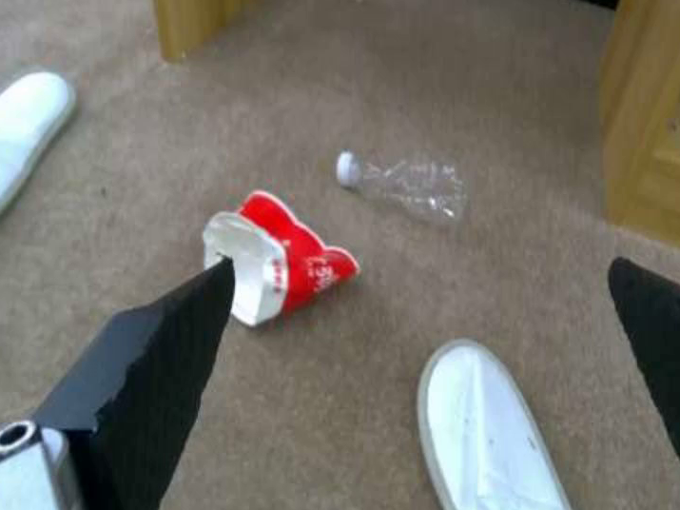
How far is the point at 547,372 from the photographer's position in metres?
0.445

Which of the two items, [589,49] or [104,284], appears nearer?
[104,284]

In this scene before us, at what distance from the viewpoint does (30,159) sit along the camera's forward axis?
57.8 centimetres

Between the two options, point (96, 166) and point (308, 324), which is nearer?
point (308, 324)

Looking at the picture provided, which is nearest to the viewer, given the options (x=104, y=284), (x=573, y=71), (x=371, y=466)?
(x=371, y=466)

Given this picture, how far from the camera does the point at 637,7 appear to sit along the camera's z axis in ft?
2.140

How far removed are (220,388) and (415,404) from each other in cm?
18.1

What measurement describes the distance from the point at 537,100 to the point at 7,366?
764mm

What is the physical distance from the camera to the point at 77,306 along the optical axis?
0.475 meters

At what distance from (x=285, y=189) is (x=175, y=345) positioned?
0.498 metres

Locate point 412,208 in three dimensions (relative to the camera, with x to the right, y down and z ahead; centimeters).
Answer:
(9.1, -4.3, 56.2)

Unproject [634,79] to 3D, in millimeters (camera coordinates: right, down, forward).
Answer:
(409, -184, 595)

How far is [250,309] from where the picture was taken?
450mm

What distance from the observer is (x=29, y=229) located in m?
0.533

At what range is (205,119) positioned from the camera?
67.0 centimetres

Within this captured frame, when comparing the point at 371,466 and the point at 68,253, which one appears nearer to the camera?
the point at 371,466

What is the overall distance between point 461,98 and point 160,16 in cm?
47.7

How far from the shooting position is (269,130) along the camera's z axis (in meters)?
0.661

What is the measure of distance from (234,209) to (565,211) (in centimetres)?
43.3

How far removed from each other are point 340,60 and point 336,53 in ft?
0.062

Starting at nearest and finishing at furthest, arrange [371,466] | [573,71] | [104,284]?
[371,466] → [104,284] → [573,71]

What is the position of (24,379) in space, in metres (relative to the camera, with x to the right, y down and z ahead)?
(-0.278, 0.083, 0.427)

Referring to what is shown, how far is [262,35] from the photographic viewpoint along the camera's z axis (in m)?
0.822
